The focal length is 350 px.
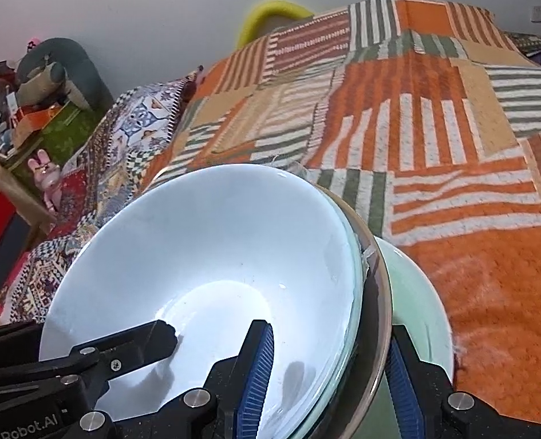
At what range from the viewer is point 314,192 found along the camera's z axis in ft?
0.435

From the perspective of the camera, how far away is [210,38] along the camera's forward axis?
1480mm

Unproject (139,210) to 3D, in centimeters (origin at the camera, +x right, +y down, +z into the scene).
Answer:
(-7.0, -0.6, 17.9)

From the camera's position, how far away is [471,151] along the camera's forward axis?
277 mm

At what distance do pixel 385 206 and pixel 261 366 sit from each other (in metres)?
0.205

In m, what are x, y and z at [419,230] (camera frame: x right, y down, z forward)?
(0.104, 0.007, 0.232)

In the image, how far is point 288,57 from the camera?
2.370ft

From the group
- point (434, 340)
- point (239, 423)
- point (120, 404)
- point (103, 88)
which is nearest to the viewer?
point (239, 423)

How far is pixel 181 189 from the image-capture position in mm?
176

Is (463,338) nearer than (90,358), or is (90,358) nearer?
(90,358)

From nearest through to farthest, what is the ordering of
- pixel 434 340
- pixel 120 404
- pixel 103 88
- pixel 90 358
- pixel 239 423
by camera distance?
1. pixel 239 423
2. pixel 90 358
3. pixel 120 404
4. pixel 434 340
5. pixel 103 88

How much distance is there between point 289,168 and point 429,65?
26.8 centimetres

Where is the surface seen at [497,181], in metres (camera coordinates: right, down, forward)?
(0.170, -0.032, 0.229)

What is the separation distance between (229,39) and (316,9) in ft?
1.350

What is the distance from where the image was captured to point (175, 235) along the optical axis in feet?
0.596

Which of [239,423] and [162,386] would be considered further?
[162,386]

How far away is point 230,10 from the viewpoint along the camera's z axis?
1.382 meters

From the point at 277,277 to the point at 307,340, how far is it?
0.035 meters

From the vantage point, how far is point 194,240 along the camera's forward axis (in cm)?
18.1

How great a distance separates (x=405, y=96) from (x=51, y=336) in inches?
14.83

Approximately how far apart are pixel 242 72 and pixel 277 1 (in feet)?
2.749

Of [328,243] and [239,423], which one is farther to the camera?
[328,243]

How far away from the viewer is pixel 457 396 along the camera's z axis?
0.067 m
